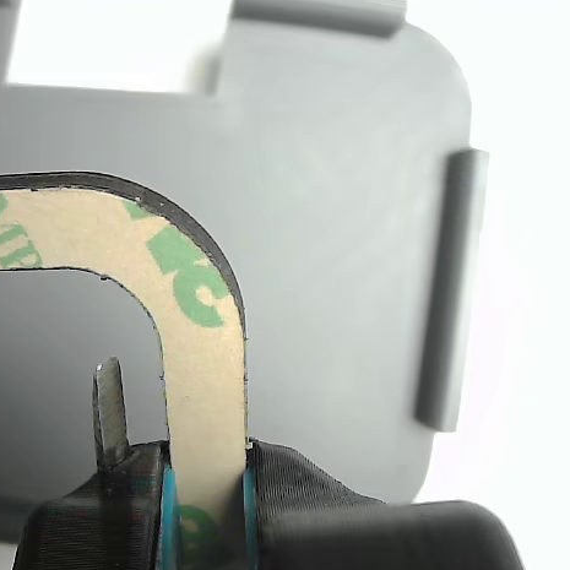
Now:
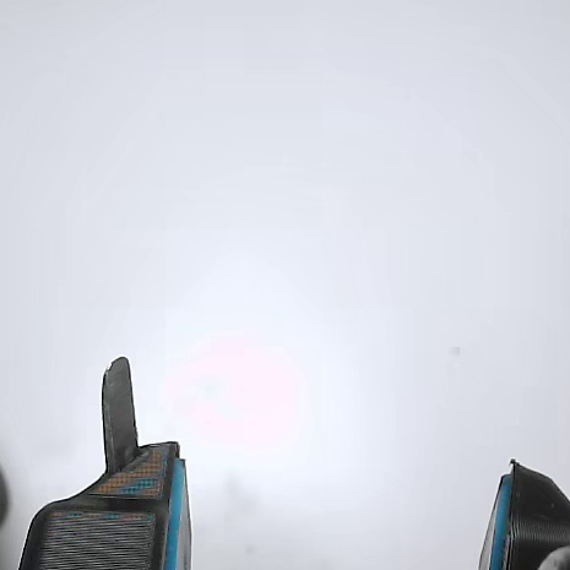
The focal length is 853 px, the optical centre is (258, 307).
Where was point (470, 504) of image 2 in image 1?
out of view
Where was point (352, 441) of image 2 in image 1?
out of view
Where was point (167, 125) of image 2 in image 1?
out of view
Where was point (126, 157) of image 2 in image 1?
out of view
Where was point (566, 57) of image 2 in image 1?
out of view
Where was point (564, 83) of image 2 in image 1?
out of view
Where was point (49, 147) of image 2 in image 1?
out of view
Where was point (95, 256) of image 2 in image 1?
out of view
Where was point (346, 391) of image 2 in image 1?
out of view
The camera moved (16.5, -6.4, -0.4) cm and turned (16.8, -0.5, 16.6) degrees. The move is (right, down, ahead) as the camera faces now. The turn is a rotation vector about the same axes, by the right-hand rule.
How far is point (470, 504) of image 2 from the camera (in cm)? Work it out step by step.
Same point in image 1: out of view, so can't triangulate
Depth: about 34.6 cm
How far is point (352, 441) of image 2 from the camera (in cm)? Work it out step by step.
Same point in image 1: out of view, so can't triangulate
Depth: about 35.2 cm
